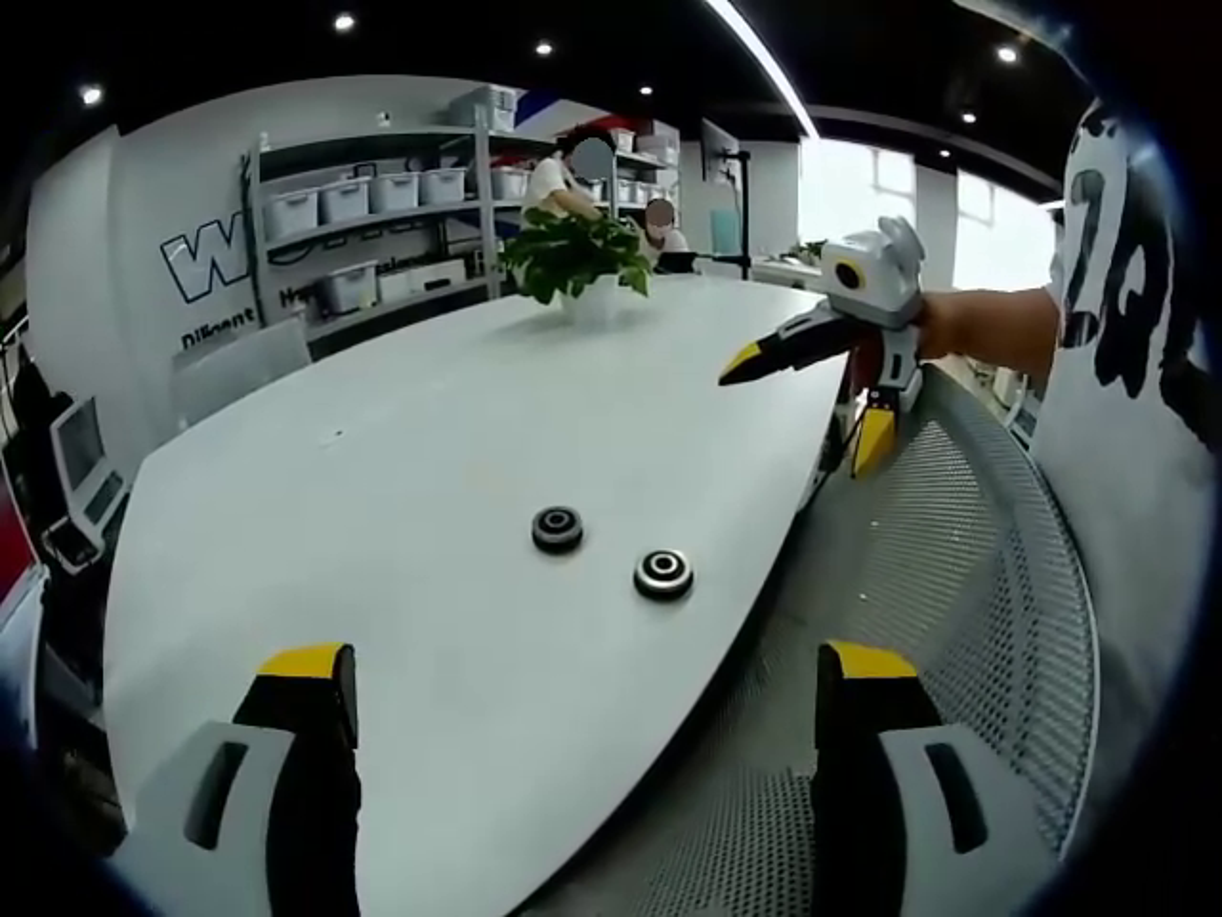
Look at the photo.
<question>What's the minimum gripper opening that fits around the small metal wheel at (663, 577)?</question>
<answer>Approx. 4.3 cm</answer>
